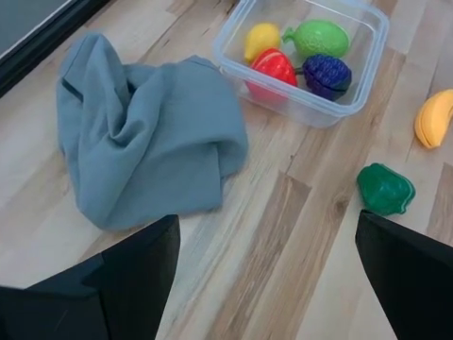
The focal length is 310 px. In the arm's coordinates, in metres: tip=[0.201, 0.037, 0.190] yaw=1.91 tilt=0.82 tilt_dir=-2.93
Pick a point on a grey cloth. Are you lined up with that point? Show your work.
Grey cloth: pixel (154, 138)
Going straight down, the gripper lands at: (220, 289)
Gap right in the image ≈ -0.070 m
Gap up in the image ≈ 0.127 m
Image right, in the arm's axes = (cos(yaw), sin(yaw)) = (cos(1.91), sin(1.91)) = (-0.333, 0.943)
Image up, in the arm's axes = (-sin(yaw), cos(yaw)) = (-0.943, -0.333)
Move = gap right · image right + gap up · image up = -0.070 · (-0.333, 0.943) + 0.127 · (-0.943, -0.333) = (-0.096, -0.108) m
Target = tip + move = (0.201, 0.037) + (-0.096, -0.108) = (0.105, -0.071) m
Distance to move = √((-0.096)² + (-0.108)²) = 0.144 m
Lined up (within 0.02 m)? 0.144 ≥ 0.02, so no
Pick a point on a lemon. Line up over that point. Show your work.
Lemon: pixel (263, 39)
Going straight down, the gripper lands at: (220, 289)
Gap right in the image ≈ 0.040 m
Gap up in the image ≈ 0.276 m
Image right, in the arm's axes = (cos(yaw), sin(yaw)) = (cos(1.91), sin(1.91)) = (-0.333, 0.943)
Image up, in the arm's axes = (-sin(yaw), cos(yaw)) = (-0.943, -0.333)
Move = gap right · image right + gap up · image up = 0.040 · (-0.333, 0.943) + 0.276 · (-0.943, -0.333) = (-0.274, -0.054) m
Target = tip + move = (0.201, 0.037) + (-0.274, -0.054) = (-0.073, -0.017) m
Distance to move = √((-0.274)² + (-0.054)²) = 0.279 m
Already lined up (within 0.02 m)? 0.279 ≥ 0.02, so no
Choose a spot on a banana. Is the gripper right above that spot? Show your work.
Banana: pixel (445, 104)
Going straight down, the gripper lands at: (220, 289)
Gap right in the image ≈ 0.265 m
Gap up in the image ≈ 0.208 m
Image right, in the arm's axes = (cos(yaw), sin(yaw)) = (cos(1.91), sin(1.91)) = (-0.333, 0.943)
Image up, in the arm's axes = (-sin(yaw), cos(yaw)) = (-0.943, -0.333)
Move = gap right · image right + gap up · image up = 0.265 · (-0.333, 0.943) + 0.208 · (-0.943, -0.333) = (-0.284, 0.181) m
Target = tip + move = (0.201, 0.037) + (-0.284, 0.181) = (-0.083, 0.218) m
Distance to move = √((-0.284)² + 0.181²) = 0.337 m
Lined up (within 0.02 m)? 0.337 ≥ 0.02, so no
